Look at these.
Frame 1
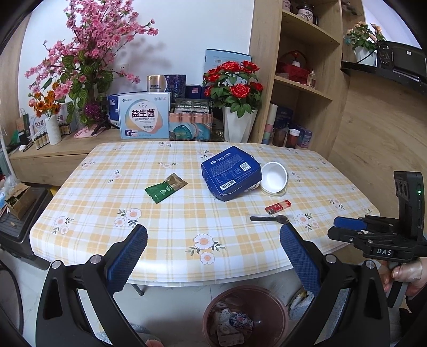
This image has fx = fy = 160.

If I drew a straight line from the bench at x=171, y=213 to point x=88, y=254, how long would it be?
Approx. 0.216 metres
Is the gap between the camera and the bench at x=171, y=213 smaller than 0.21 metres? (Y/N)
N
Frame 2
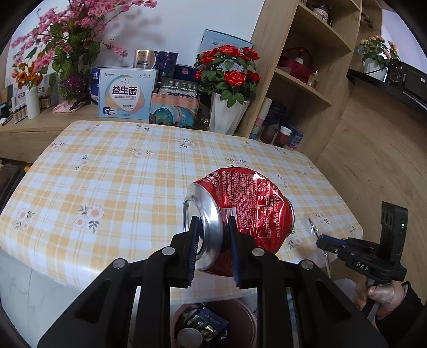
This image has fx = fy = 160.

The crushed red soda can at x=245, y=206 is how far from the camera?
Approx. 0.139 metres
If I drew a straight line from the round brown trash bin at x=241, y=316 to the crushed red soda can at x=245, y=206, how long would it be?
Approx. 0.510 metres
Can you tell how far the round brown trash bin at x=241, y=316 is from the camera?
Approx. 0.397 metres
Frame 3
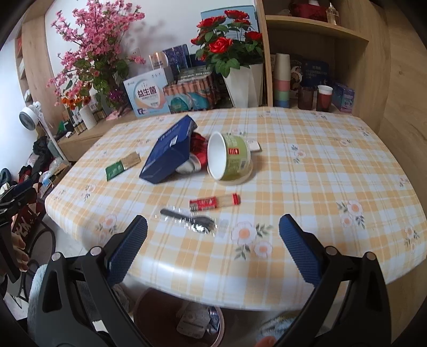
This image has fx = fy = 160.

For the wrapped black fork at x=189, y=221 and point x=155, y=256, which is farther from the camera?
The wrapped black fork at x=189, y=221
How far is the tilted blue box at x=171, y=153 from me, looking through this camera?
Approx. 0.286 metres
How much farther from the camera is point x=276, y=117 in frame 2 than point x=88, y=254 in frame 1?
0.744 metres
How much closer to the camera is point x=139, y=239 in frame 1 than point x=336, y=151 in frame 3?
0.237 metres
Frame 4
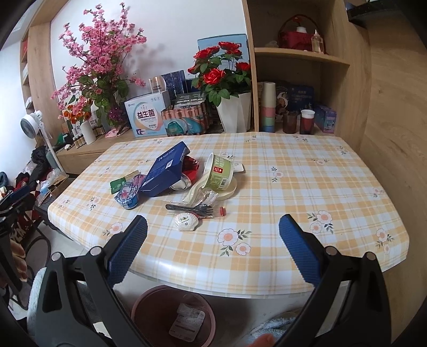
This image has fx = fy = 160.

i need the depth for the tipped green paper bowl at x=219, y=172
Approx. 0.360 metres
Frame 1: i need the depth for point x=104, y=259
Approx. 0.064 metres
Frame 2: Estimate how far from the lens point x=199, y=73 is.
Approx. 0.620 metres
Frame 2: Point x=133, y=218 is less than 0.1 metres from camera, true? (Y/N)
N
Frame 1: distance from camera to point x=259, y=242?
Approx. 0.318 metres
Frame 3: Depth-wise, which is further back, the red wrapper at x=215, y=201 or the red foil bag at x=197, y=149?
The red foil bag
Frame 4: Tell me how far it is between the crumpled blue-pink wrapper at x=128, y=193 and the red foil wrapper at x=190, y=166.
Approx. 0.192 metres
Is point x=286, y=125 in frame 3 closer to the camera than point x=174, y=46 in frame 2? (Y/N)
Y
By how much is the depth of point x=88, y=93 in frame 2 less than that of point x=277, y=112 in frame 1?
0.315 metres
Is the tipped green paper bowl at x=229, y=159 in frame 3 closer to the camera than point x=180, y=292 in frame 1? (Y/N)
Y
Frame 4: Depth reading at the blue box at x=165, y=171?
Approx. 0.359 metres
